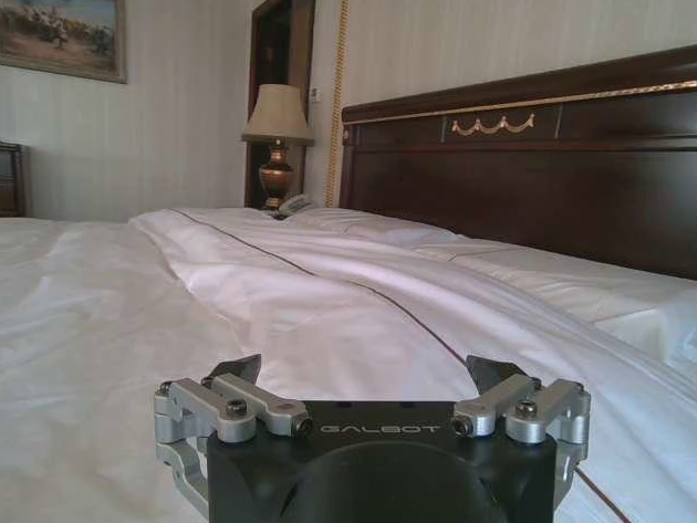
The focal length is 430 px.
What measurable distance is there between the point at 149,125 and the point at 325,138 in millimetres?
1653

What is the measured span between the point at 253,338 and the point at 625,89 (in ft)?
3.686

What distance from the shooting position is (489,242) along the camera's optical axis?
4.198ft

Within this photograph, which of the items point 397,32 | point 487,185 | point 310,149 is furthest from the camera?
point 310,149

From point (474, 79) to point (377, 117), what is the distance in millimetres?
514

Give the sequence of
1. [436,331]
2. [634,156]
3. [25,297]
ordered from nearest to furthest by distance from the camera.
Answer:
[436,331] → [25,297] → [634,156]

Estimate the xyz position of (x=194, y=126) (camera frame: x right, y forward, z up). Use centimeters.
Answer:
(-124.3, 347.6, 108.9)

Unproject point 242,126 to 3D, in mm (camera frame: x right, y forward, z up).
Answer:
(-900, 3689, 1152)

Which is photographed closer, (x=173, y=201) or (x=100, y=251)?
(x=100, y=251)

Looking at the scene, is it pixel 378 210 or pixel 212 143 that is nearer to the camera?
pixel 378 210

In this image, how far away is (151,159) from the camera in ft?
11.042

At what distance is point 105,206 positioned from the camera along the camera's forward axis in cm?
326.5

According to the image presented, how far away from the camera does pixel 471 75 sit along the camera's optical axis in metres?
1.578

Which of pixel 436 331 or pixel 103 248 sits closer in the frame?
pixel 436 331

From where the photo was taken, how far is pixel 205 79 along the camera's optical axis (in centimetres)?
345.0

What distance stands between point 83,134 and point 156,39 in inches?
35.24

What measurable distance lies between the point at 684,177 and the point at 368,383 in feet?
3.383

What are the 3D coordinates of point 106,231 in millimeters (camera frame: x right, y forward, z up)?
(-696, 1235, 86)

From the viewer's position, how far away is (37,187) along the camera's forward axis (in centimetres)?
302.2

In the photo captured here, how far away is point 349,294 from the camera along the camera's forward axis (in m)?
0.543

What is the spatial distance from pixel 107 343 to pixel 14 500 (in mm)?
247

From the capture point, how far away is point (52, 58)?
2.914 m

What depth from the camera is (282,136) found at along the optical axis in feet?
7.925
